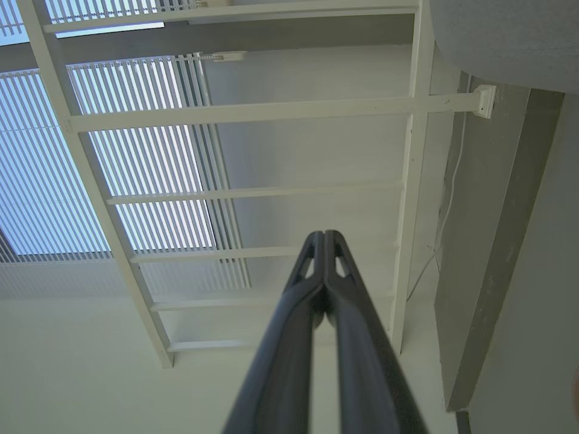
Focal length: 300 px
Query: Pixel (224, 281) vs pixel (550, 222): how much deeper into the scene is the first? Say it as you would aloud.
Result: sixty centimetres
Query: How far away from the viewer does pixel (383, 220) sit? Say it as you would aloud.
Result: one hundred eight centimetres
Query: In this picture, how far from the camera is pixel (105, 355)? Say it as you would aloud.
Result: one hundred twenty-three centimetres
Query: Depth of pixel (193, 256) from the viewer? Say it as you would aloud.
Result: one hundred one centimetres
Query: What's the distance from my viewpoint to pixel (163, 97)? Say it as you would aloud.
Result: eighty-three centimetres
